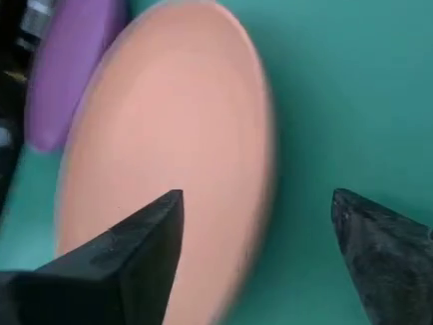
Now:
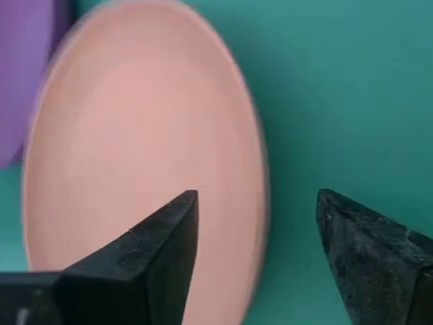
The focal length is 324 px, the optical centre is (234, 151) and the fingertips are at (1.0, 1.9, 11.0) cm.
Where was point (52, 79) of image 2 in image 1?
[98, 73]
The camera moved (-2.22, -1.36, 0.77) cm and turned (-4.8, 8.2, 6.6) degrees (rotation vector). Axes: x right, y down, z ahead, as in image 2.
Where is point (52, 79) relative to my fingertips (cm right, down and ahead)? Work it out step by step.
In image 1: (98, 73)
Lens distortion: small
Corrected for the turn = (98, 73) rotated by (4.8, -8.2, -6.6) degrees = (25, 57)
Shift in x = 25 − 52 = -27 px
Pixels from centre = 25 − 234 = -209 px
Depth = (focal length × move right − pixels from centre × move ahead) ÷ shift = (324 × (-2.22) − (-209) × 0.77) ÷ (-27) = (-719.28 − (-160.93)) ÷ (-27) = -558.35 ÷ (-27) = 20.7 cm
Right of the camera = (x − centre x) × depth ÷ focal length = (52 − 234) × 20.7 ÷ 324 = -11.6 cm
Down from the camera = (y − centre y) × depth ÷ focal length = (79 − 151) × 20.7 ÷ 324 = -4.6 cm
Offset = (right, down, depth) − fingertips = (-11.6, -4.6, 20.7) − (1.0, 1.9, 11.0) = (-12.6, -6.5, 9.7) cm
Between the fingers? no
